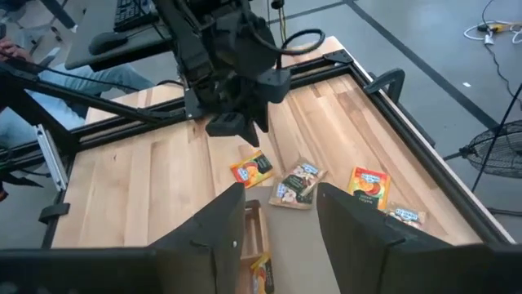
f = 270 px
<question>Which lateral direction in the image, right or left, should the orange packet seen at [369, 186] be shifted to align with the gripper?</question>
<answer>left</answer>
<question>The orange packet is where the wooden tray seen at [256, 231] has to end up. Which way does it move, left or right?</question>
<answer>right</answer>
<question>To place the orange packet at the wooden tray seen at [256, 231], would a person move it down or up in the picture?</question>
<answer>down</answer>
